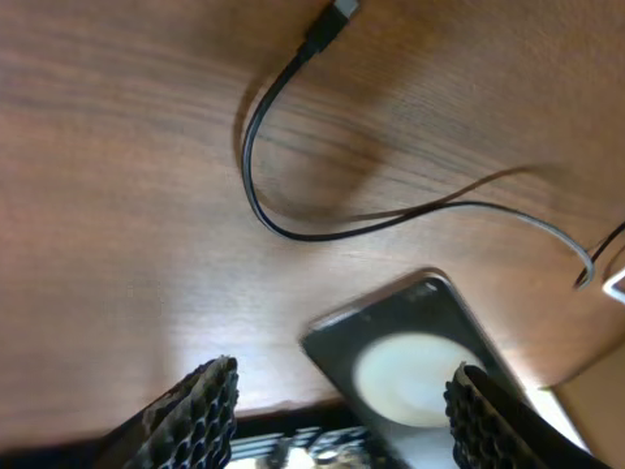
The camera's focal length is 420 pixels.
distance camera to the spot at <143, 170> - 210mm.
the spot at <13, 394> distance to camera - 304mm.
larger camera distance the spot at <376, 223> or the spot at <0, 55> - The spot at <376, 223>.
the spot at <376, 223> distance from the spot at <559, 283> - 294mm.
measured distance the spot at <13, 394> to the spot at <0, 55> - 241mm.
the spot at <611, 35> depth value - 229mm.
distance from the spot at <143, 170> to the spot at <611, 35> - 269mm.
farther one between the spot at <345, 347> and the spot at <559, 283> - The spot at <559, 283>.
